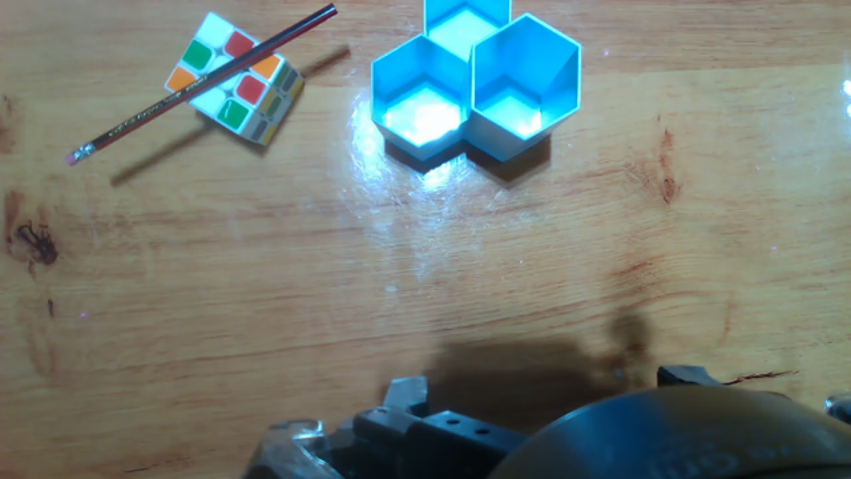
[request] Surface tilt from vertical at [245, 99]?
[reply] roughly 88 degrees
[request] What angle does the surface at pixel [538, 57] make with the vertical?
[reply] roughly 1 degree
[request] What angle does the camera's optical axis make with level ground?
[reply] roughly 88 degrees
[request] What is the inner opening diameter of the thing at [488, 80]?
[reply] roughly 56 mm
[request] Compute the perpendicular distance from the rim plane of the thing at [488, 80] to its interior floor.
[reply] roughly 107 mm
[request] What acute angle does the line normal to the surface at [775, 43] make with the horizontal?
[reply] roughly 90 degrees
